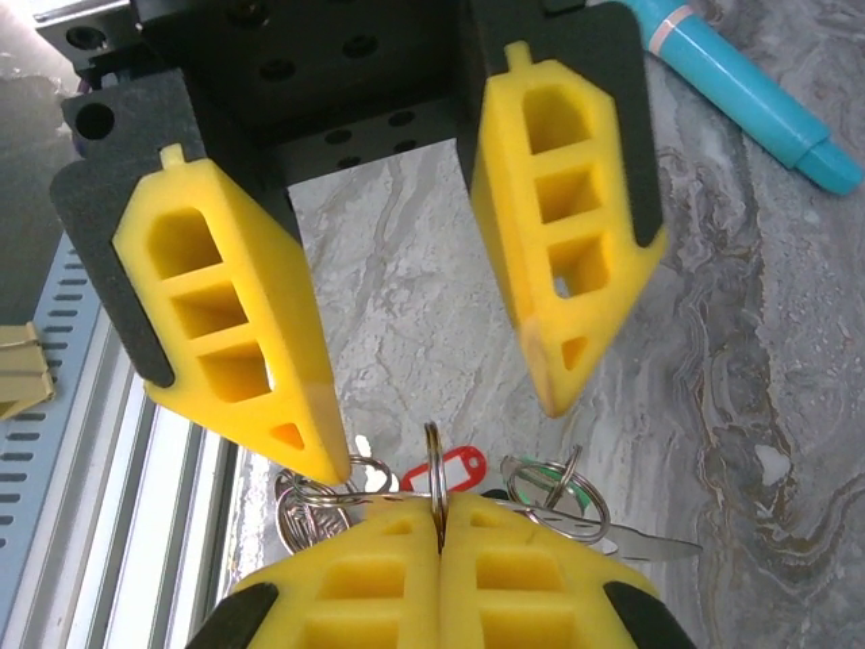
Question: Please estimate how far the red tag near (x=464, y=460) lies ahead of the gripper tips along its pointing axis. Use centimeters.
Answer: Approx. 15.5cm.

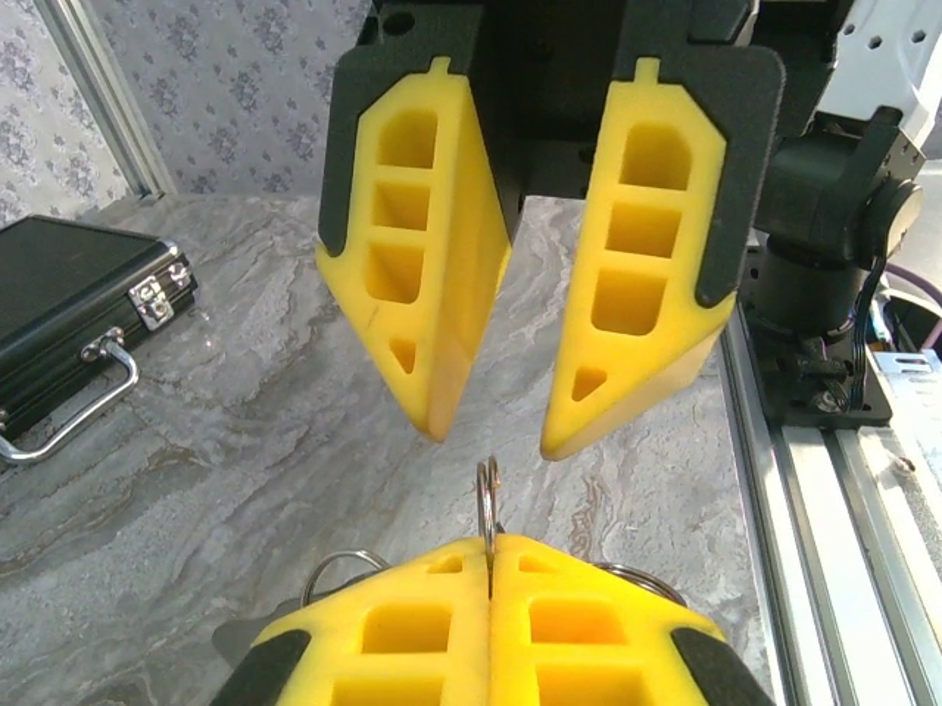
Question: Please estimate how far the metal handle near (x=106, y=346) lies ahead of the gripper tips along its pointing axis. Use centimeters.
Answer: Approx. 32.3cm.

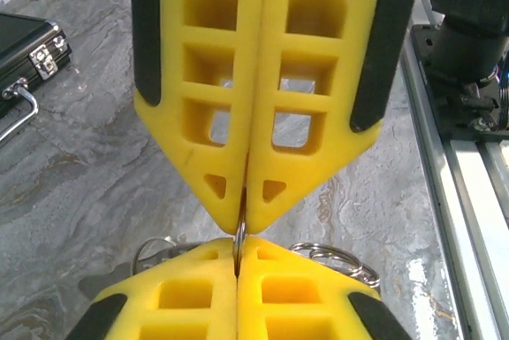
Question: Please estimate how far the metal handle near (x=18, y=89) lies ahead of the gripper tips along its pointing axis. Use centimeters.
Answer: Approx. 32.2cm.

